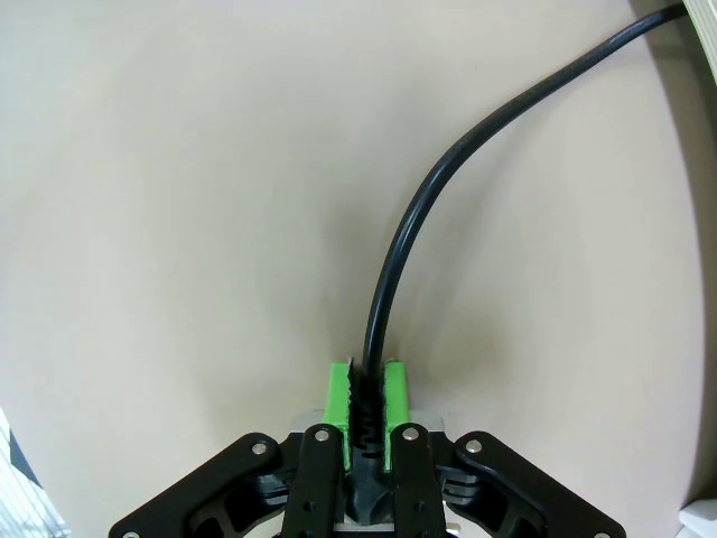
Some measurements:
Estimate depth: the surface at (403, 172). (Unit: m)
approximately 0.149 metres
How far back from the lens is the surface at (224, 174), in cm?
approximately 15.0 centimetres
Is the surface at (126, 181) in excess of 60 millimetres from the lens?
yes
